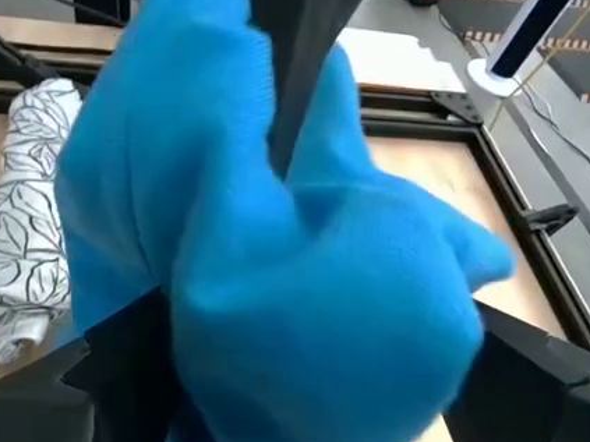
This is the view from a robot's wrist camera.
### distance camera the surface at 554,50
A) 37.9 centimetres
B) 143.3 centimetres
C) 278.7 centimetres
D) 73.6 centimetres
C

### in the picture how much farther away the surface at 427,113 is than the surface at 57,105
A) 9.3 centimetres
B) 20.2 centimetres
B

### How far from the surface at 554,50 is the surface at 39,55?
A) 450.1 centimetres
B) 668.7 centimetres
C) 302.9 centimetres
C

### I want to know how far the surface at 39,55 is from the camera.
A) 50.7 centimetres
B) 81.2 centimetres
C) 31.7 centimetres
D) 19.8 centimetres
A

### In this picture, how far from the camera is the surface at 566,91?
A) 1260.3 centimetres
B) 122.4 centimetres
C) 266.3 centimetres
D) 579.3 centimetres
C

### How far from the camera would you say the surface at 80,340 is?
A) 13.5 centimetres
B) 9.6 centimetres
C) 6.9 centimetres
C

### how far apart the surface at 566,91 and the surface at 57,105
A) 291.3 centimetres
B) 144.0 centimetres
A

